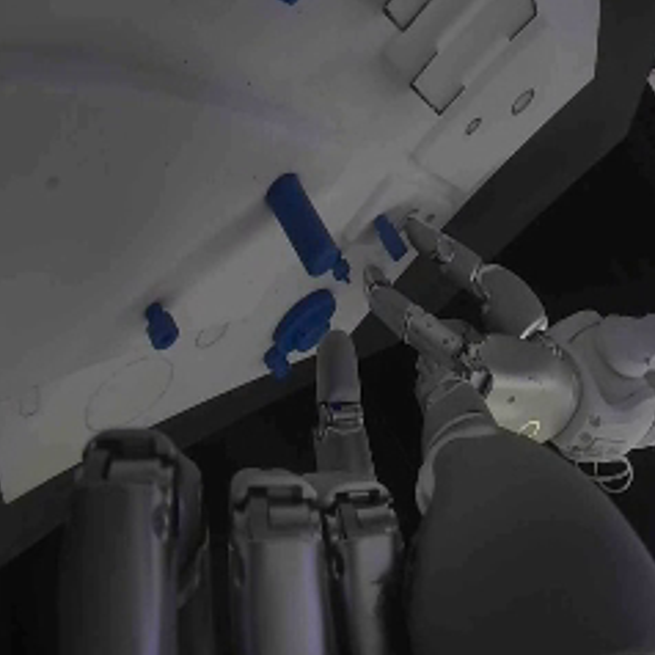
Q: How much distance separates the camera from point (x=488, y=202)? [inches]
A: ~17.3 in
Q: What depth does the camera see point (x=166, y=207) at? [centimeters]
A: ~13.8 cm
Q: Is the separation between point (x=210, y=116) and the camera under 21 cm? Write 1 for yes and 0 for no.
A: 1
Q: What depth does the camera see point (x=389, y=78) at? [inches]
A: ~6.9 in
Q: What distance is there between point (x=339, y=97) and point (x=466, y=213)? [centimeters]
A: ~30.0 cm
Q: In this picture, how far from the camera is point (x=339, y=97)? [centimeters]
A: ~16.8 cm
